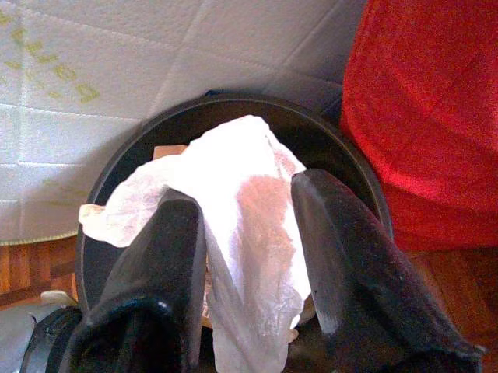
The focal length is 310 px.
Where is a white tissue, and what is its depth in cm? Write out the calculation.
Pixel: (233, 202)
Opposite edges: (157, 159), (302, 310)
Size in pixels = √((302 − 157)² + (310 − 159)²) = 209 px
Real size ≈ 7.0 cm
Depth = focal length × real size ÷ size in pixels = 310 × 7.0 ÷ 209 = 10.4 cm
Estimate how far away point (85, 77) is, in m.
0.247
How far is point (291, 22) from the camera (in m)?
0.251
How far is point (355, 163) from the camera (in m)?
0.265
